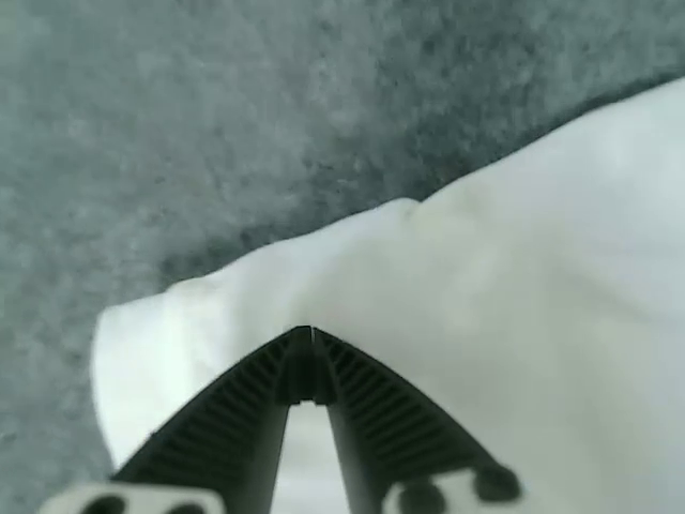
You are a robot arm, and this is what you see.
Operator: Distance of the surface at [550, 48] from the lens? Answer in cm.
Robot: 14 cm
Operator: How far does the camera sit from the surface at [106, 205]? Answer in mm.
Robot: 162 mm
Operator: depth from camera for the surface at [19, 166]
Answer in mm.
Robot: 168 mm
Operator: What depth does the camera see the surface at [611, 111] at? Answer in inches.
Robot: 5 in
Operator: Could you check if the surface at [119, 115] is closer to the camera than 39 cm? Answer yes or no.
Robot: yes
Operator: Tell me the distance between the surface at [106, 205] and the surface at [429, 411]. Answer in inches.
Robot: 5 in
